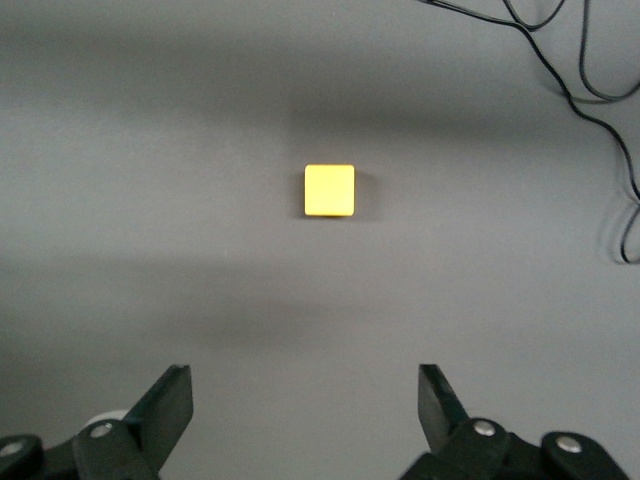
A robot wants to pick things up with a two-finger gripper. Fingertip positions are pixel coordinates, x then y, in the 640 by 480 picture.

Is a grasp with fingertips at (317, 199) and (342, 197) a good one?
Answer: No

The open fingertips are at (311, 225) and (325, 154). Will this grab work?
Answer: Yes

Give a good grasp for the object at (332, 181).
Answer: [[298, 191], [361, 191]]

